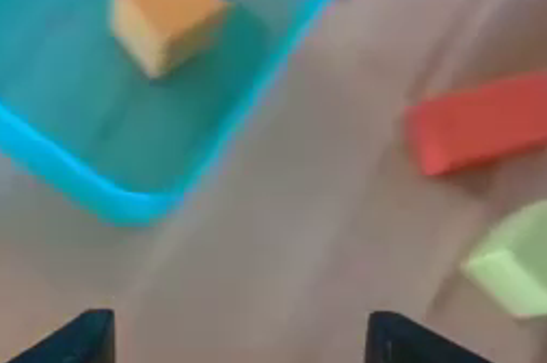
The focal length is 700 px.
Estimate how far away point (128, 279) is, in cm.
25.4
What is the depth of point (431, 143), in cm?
27.2
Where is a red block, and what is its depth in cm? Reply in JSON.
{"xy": [487, 122], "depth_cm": 27.3}
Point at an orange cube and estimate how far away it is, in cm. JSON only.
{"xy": [167, 14], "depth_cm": 25.5}
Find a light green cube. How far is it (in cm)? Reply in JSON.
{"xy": [539, 253], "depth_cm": 24.5}
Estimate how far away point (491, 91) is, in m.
0.277
